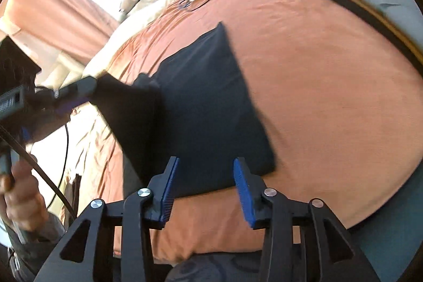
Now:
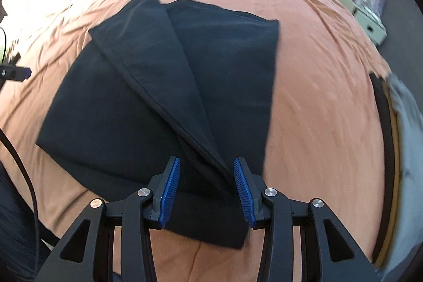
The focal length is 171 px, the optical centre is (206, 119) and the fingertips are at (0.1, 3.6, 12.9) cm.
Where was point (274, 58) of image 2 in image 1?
[229, 46]
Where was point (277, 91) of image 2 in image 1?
[242, 62]
